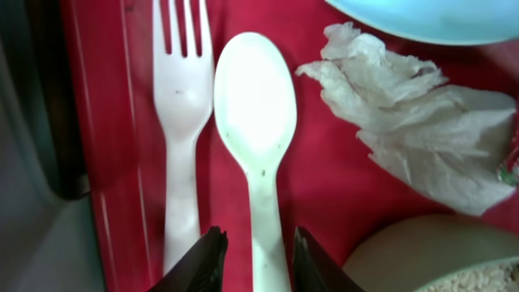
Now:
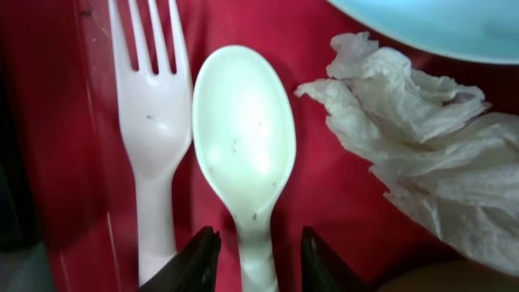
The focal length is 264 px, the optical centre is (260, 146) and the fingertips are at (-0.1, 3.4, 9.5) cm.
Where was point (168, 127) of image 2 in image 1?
[193, 100]
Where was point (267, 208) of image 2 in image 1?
[274, 166]
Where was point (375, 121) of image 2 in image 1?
[359, 92]
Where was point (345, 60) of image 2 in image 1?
[335, 44]
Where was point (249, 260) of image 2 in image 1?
[258, 212]
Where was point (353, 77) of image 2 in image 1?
[341, 58]
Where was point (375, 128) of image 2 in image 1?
[359, 97]
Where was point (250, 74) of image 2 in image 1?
[262, 56]
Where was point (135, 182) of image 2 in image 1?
[166, 145]
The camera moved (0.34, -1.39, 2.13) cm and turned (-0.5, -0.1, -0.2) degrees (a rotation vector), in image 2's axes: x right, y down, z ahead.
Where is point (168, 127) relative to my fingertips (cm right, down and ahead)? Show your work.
In image 1: (193, 100)
Lens distortion: small
Corrected for the turn = (193, 100) rotated by (0.5, 0.1, 0.2) degrees = (194, 97)
Shift in y = 97 - 127 = -30 px
Pixels from centre = 97 - 146 = -49 px
Depth = (focal length * move down - pixels from centre * move ahead) / shift = (264 * (-1.39) - (-49) * 2.13) / (-30) = (-366.96 - (-104.37)) / (-30) = -262.59 / (-30) = 8.8 cm
Right of the camera = (x - centre x) * depth / focal length = (168 - 260) * 8.8 / 264 = -3.1 cm
Down from the camera = (y - centre y) * depth / focal length = (127 - 146) * 8.8 / 264 = -0.6 cm
Offset = (right, down, depth) - fingertips = (-3.1, -0.6, 8.8) - (-0.1, 3.4, 9.5) = (-3.0, -4.0, -0.7) cm
Would the fingertips close on that exact spot? no
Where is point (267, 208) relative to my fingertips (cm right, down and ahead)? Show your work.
In image 1: (274, 166)
Lens distortion: small
Corrected for the turn = (274, 166) rotated by (0.5, 0.1, 0.2) degrees = (274, 164)
Shift in y = 164 - 208 = -44 px
Pixels from centre = 164 - 146 = 18 px
Depth = (focal length * move down - pixels from centre * move ahead) / shift = (264 * (-1.39) - 18 * 2.13) / (-44) = (-366.96 - 38.34) / (-44) = -405.3 / (-44) = 9.2 cm
Right of the camera = (x - centre x) * depth / focal length = (267 - 260) * 9.2 / 264 = 0.2 cm
Down from the camera = (y - centre y) * depth / focal length = (208 - 146) * 9.2 / 264 = 2.2 cm
Offset = (right, down, depth) - fingertips = (0.2, 2.2, 9.2) - (-0.1, 3.4, 9.5) = (0.3, -1.2, -0.3) cm
Would the fingertips close on that exact spot? maybe
